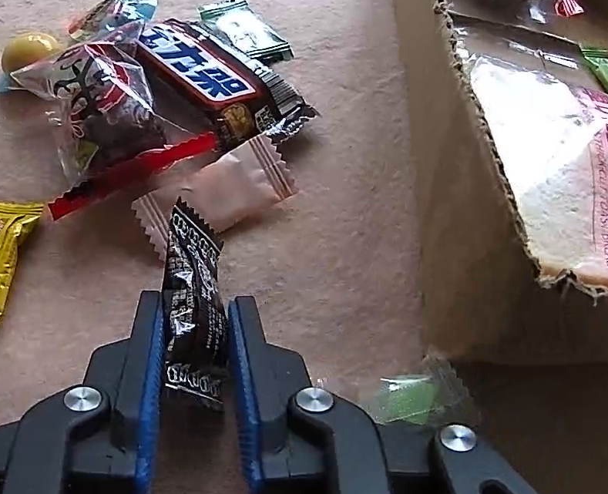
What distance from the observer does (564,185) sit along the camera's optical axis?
0.392ft

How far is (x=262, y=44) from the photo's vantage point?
0.185m

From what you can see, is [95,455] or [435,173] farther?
[435,173]

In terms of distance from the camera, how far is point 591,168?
121mm

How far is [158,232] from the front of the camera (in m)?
0.138

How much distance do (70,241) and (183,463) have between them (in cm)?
7.7

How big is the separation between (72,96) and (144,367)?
0.291ft

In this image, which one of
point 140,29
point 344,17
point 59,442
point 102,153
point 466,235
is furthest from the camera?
point 344,17

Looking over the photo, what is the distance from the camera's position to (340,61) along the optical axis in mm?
192

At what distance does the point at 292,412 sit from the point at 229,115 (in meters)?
0.104

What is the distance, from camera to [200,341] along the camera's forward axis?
0.112 metres

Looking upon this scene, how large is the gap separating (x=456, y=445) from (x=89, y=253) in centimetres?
11.7

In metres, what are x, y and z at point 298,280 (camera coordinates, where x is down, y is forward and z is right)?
(0.010, 0.143, -0.001)

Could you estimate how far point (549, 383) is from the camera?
5.29 inches

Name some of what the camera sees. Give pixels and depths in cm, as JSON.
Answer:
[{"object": "small black candy wrapper", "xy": [192, 294], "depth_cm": 11.8}, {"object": "pale pink packet", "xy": [227, 186], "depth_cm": 14.4}, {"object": "green candy", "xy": [407, 394], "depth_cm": 12.6}, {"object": "open cardboard box", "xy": [457, 194], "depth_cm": 11.4}, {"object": "brown cake", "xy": [104, 109], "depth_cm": 12.7}]

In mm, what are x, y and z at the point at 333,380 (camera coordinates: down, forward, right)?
(37, 129, 9)

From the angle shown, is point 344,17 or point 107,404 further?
point 344,17

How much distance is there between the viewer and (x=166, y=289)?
11.8 centimetres
